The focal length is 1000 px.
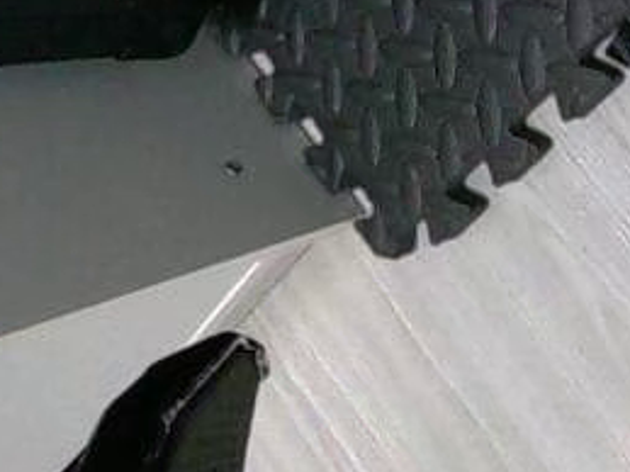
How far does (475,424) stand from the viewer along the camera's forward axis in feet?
2.095

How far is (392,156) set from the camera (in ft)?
1.981

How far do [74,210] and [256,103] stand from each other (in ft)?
0.599

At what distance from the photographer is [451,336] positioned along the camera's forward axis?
0.638 metres

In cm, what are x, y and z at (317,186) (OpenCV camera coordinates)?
(0.3, -3.2, 63.8)

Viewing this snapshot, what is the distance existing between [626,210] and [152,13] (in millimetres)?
278

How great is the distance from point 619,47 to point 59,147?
288 millimetres

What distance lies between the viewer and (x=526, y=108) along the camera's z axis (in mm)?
537

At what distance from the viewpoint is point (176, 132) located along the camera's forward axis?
581 millimetres

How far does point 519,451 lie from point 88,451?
566 mm

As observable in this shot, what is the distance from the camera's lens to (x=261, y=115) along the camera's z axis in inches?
25.37

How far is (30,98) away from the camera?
0.527 m

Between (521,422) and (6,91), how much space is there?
0.349 meters

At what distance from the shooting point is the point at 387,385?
68.2 cm

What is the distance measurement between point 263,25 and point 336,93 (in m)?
0.067

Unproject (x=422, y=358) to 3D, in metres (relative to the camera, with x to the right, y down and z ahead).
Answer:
(0.072, 0.082, 0.658)

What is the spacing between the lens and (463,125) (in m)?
0.565

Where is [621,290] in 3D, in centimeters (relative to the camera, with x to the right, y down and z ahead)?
(17.5, 3.1, 54.8)
